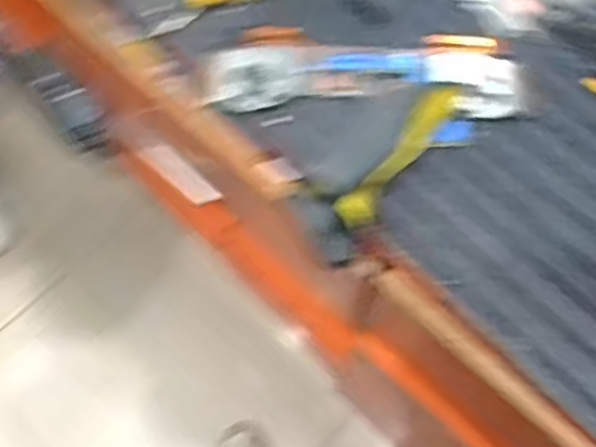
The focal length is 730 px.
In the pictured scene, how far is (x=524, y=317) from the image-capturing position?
715 mm

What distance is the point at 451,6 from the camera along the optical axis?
0.863m

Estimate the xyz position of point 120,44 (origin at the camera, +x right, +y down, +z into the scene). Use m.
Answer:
(-0.206, -0.209, 0.840)

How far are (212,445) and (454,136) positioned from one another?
0.953m

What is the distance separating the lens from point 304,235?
0.747 m

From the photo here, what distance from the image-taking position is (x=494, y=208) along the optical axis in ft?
2.477

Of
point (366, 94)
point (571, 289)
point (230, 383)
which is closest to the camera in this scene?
point (571, 289)

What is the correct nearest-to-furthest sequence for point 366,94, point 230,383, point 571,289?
point 571,289 < point 366,94 < point 230,383

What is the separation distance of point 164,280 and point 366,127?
947 millimetres

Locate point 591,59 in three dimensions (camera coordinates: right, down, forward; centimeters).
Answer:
(33.6, -18.8, 80.7)

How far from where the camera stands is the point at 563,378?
0.694 m

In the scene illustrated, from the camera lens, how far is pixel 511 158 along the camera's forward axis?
77.6 centimetres

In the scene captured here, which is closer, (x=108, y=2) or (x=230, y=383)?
(x=108, y=2)

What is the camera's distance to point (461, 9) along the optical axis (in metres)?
0.857

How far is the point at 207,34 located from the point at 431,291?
0.381 metres

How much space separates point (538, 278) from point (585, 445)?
15.6cm

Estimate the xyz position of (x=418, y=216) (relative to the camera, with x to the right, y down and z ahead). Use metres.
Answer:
(0.124, -0.008, 0.741)

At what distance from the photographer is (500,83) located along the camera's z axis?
2.600 ft

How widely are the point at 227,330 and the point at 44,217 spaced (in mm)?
459

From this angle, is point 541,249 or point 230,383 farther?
point 230,383

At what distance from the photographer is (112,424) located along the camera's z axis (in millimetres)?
1476

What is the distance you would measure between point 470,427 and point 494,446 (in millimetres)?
34

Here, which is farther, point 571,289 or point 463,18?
point 463,18
